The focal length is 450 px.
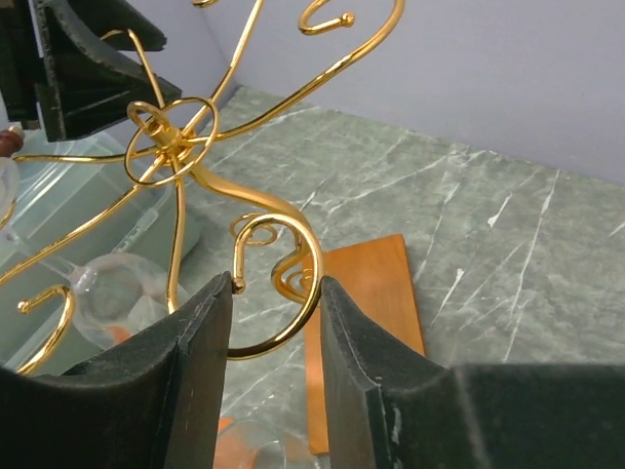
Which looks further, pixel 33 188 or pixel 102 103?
pixel 33 188

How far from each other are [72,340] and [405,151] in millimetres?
477

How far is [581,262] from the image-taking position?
0.444 meters

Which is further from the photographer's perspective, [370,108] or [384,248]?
[370,108]

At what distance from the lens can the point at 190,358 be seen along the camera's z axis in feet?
0.288

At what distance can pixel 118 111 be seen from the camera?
0.268 metres

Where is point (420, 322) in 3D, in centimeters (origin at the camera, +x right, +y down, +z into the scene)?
(10.9, 8.9, 45.7)

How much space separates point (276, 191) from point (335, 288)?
0.508m

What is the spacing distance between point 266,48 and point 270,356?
46.1 cm

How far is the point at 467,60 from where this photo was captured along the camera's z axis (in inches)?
18.64

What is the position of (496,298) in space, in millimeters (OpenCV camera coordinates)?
(183, 63, 452)

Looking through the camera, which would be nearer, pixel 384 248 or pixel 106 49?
pixel 106 49

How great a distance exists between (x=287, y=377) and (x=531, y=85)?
38.9 centimetres

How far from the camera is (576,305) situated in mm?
425

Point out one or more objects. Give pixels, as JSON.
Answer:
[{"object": "clear wine glass", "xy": [118, 295]}]

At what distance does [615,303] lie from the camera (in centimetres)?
41.5

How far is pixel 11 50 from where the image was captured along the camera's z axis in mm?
207

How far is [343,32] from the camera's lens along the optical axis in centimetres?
55.3
